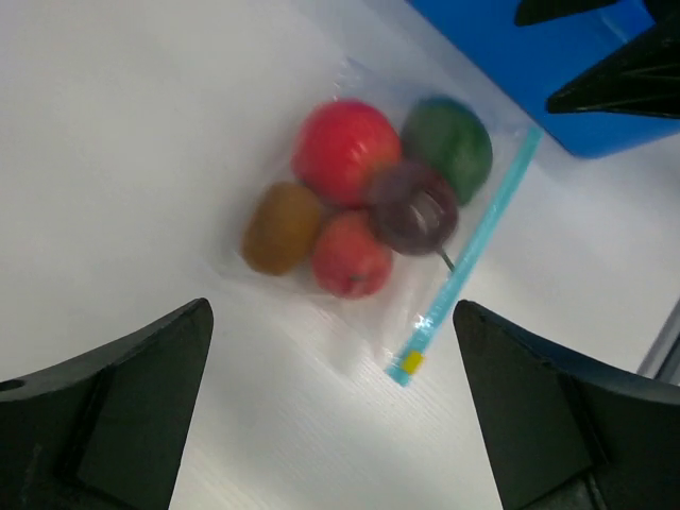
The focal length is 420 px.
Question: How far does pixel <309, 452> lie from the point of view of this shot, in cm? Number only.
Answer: 30.4

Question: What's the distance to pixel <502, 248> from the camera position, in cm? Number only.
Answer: 37.9

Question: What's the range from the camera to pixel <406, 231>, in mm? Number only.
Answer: 280

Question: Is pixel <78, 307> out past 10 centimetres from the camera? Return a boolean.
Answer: true

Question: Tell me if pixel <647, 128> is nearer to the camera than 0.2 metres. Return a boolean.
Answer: false

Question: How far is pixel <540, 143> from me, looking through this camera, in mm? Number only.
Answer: 413

